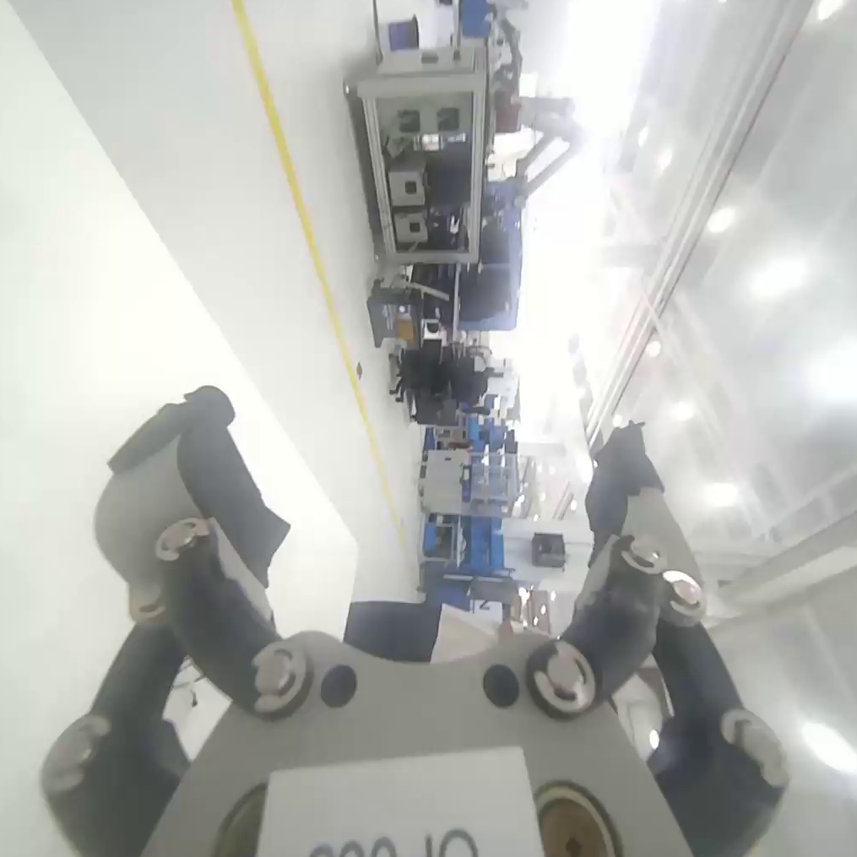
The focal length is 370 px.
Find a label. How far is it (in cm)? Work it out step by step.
Pixel: (407, 811)
Opposite edges: (263, 806), (534, 806)
Apparent size = 534 − 263 = 271 px
Physical size ≈ 3.4 cm
Distance = focal length × physical size ÷ apparent size = 370 × 3.4 ÷ 271 = 4.6 cm
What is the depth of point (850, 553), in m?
3.50
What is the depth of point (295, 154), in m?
1.91
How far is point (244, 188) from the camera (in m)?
1.53
